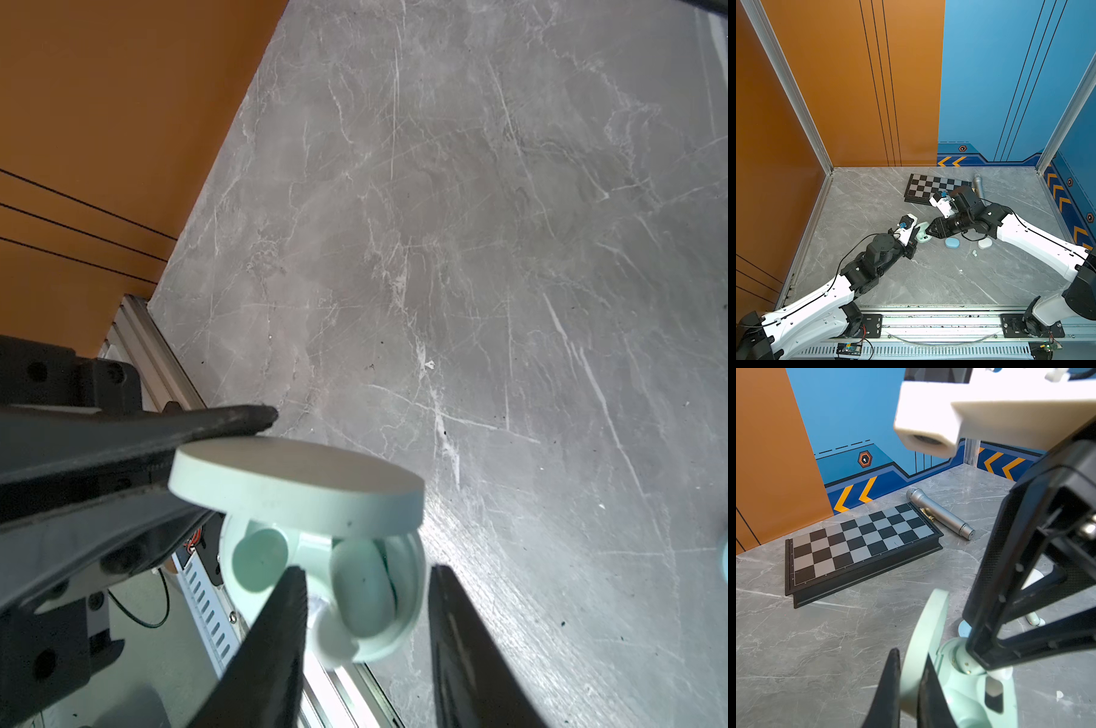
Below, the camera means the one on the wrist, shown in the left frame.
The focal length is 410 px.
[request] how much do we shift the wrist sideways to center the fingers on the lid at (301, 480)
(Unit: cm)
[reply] It comes to 1.1 centimetres left.
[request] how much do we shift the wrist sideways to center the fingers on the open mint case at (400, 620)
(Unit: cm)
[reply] It comes to 1.0 centimetres right.
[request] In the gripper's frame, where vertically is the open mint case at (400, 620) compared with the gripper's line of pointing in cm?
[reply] About 1.8 centimetres down.
